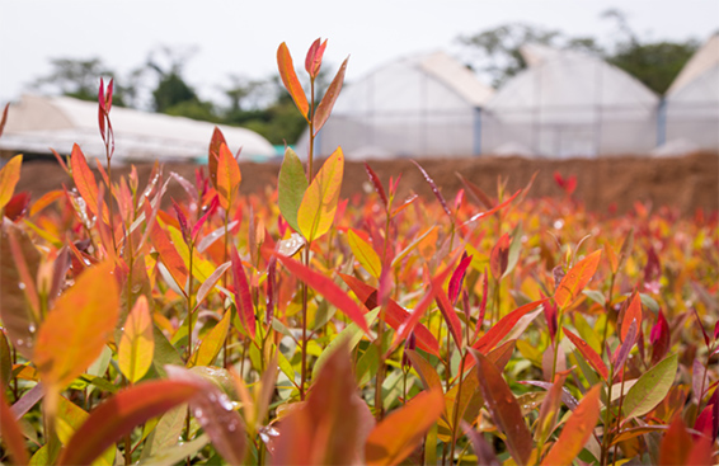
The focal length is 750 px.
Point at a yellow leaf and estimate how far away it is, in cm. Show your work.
Pixel: (78, 328)
Edge pixels: (46, 387), (112, 262)
Apparent size = √((112 - 46)² + (387 - 262)²) = 141 px
Actual size ≈ 7.5 cm
Depth = focal length · actual size / apparent size = 750 · 7.5 / 141 = 39.9 cm
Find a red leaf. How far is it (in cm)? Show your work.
Pixel: (391, 312)
Edge pixels: (341, 273), (438, 349)
Apparent size = √((438 - 341)² + (349 - 273)²) = 123 px
Actual size ≈ 7.0 cm
Depth = focal length · actual size / apparent size = 750 · 7.0 / 123 = 42.7 cm
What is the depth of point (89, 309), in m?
0.395
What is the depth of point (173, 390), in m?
0.393
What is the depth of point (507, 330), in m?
0.420
